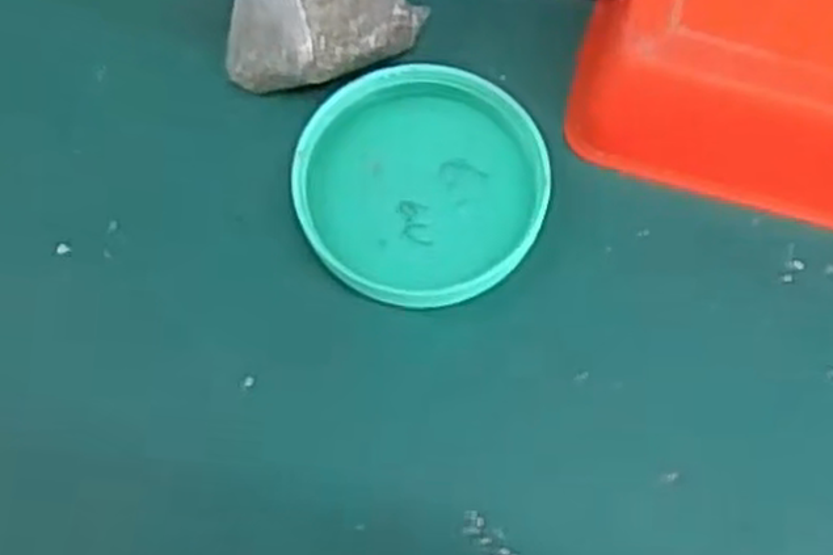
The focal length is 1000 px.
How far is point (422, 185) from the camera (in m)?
0.265
